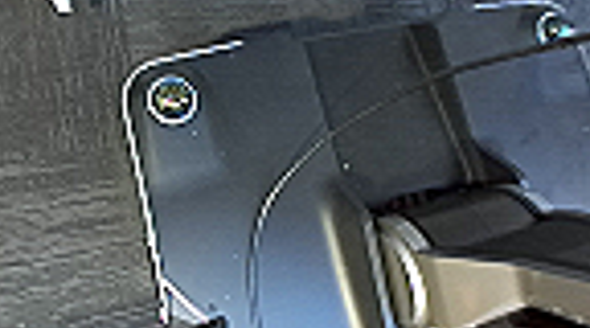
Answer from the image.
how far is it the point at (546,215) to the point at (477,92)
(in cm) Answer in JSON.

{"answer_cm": 20.3}

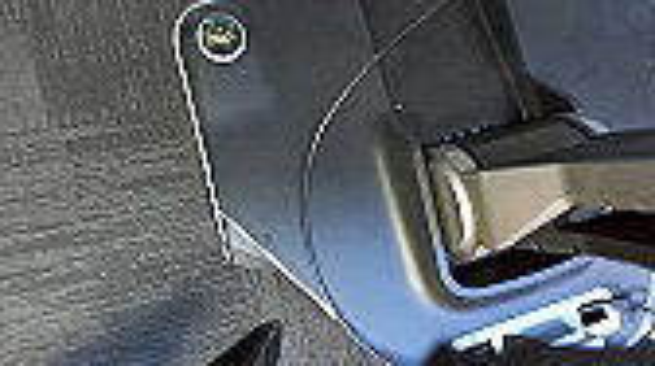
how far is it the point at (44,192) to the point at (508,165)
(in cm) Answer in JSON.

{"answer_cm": 72.2}

